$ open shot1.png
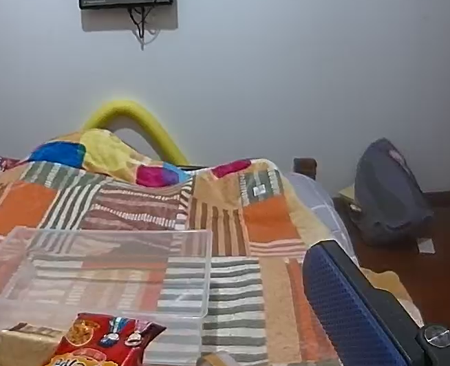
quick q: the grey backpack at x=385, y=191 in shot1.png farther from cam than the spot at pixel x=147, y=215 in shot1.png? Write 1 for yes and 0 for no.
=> 1
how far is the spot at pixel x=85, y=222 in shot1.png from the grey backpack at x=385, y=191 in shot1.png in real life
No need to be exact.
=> Approx. 1.3 meters
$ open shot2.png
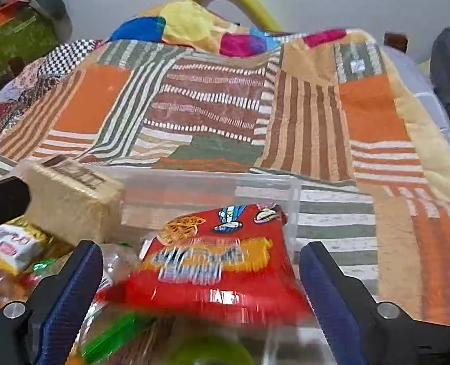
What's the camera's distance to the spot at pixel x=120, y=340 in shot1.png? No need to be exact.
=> Approx. 0.3 meters
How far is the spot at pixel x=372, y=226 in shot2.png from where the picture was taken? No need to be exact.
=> Approx. 0.2 meters
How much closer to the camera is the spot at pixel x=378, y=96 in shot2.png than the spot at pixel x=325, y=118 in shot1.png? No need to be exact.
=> 1.4 meters
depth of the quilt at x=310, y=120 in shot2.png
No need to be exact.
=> Approx. 0.5 meters
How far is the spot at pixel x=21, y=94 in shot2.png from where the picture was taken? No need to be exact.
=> Approx. 0.9 meters
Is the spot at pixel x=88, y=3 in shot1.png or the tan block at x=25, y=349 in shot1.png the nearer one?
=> The tan block at x=25, y=349 in shot1.png
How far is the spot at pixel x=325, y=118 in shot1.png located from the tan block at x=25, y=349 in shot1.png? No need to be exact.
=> Approx. 1.7 meters
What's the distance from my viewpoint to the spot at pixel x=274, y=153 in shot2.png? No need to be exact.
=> Approx. 0.4 meters
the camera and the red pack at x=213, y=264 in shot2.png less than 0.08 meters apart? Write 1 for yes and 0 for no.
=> 0
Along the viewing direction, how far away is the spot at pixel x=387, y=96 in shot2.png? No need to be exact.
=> Approx. 0.5 meters
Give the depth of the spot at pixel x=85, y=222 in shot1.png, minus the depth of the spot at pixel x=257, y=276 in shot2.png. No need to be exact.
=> 0.7 meters
